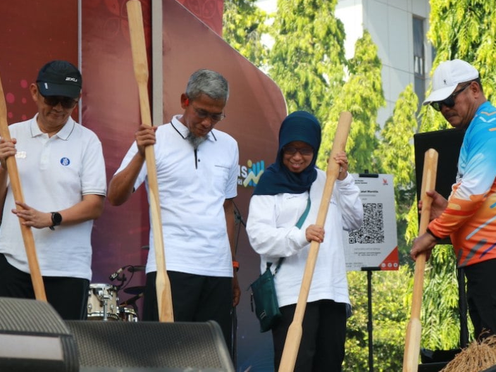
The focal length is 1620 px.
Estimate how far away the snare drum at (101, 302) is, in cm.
986.8
